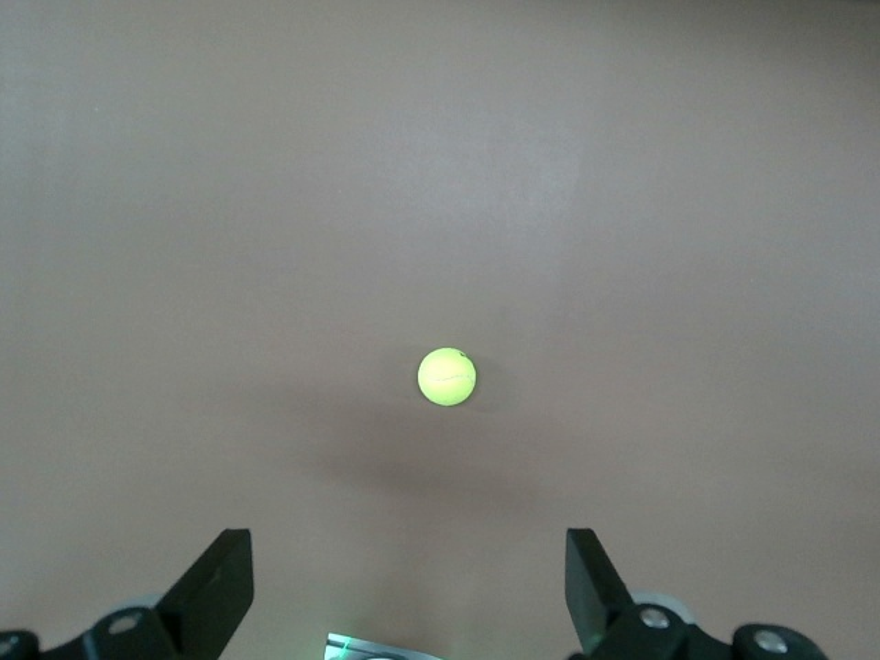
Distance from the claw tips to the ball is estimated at 431 millimetres.
